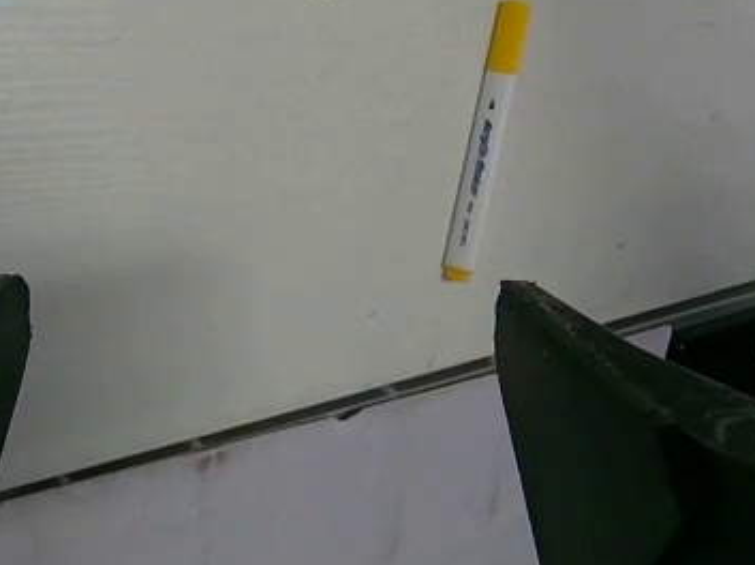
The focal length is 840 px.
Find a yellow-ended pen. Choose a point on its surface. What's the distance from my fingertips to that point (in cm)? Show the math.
Where the fingertips would meet: at (257, 297), depth ≈ 14.9 cm
Yellow-ended pen: at (514, 13), depth ≈ 34.8 cm
Forward = object depth − fingertip depth = 34.8 − 14.9 = 19.9 cm
Right of the fingertips ≈ 9.9 cm
Down from the fingertips ≈ -9.5 cm
Total distance = √(forward² + right² + down²) = √(19.9² + 9.9² + (-9.5)²) = 24.2 cm
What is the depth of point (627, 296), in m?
0.451
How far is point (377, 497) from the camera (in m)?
0.386
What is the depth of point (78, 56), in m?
0.267
